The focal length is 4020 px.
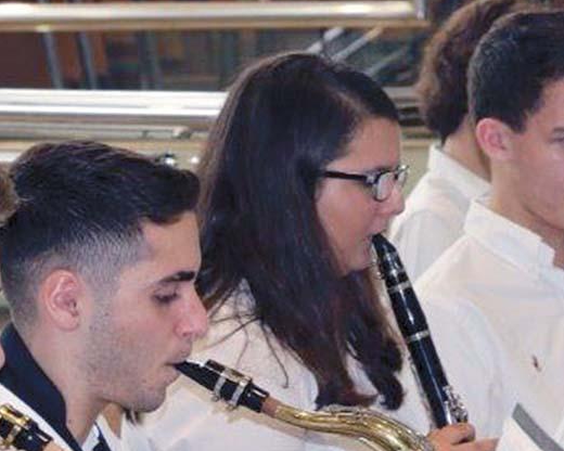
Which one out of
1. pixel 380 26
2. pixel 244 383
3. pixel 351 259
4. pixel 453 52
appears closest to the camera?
pixel 244 383

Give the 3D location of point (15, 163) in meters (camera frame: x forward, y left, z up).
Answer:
(5.29, 0.35, 0.08)

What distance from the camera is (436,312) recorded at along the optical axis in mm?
6589

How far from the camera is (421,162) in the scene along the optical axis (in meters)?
10.2

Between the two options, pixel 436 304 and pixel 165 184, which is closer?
pixel 165 184

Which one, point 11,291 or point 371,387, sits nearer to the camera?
point 11,291

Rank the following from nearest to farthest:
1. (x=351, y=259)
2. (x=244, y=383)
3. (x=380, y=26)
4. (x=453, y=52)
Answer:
(x=244, y=383), (x=351, y=259), (x=453, y=52), (x=380, y=26)

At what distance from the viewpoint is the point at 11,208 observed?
4.22 metres

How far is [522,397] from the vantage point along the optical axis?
259 inches

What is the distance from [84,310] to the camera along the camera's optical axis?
488 cm

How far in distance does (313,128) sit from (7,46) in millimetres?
8923

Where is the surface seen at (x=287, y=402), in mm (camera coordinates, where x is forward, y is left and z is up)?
(5379, -8, -237)

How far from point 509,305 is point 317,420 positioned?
1648 mm

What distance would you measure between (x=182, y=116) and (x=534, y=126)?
2626 mm

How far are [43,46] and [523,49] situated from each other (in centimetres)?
801

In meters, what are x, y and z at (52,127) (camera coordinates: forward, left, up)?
(9.40, 0.54, 0.23)

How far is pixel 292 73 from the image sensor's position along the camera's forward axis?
5.87 metres

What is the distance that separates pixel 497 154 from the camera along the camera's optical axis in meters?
6.99

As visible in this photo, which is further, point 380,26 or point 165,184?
point 380,26

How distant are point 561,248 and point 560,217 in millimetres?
150

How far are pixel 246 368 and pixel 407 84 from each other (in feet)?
25.3

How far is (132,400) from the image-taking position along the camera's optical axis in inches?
190

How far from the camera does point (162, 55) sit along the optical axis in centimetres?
1398
